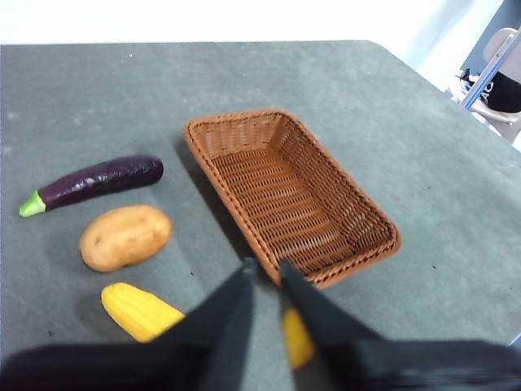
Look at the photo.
between the purple eggplant and the reddish-brown wicker basket located at x=290, y=191, the smaller one irl is the purple eggplant.
Vertical direction of the reddish-brown wicker basket located at x=290, y=191 from the yellow corn in the frame: up
the depth move for the reddish-brown wicker basket located at x=290, y=191 to reach the orange-brown potato, relative to the camera, is closer
